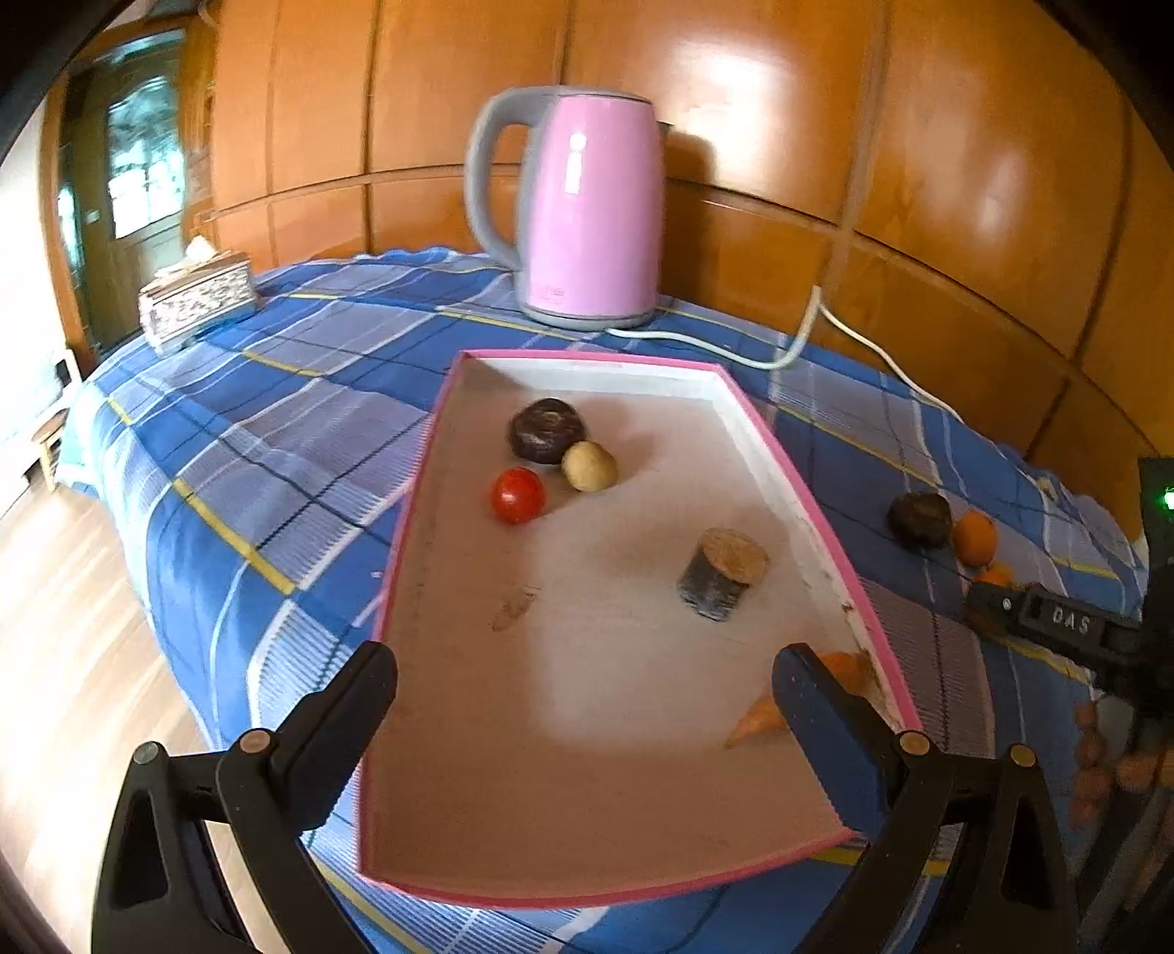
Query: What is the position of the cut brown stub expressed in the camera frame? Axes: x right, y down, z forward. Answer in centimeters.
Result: (5.5, 2.4, 17.0)
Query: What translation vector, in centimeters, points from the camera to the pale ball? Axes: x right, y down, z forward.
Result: (0.3, -2.3, 22.0)
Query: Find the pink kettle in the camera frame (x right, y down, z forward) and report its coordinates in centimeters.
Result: (0.4, -26.2, 33.6)
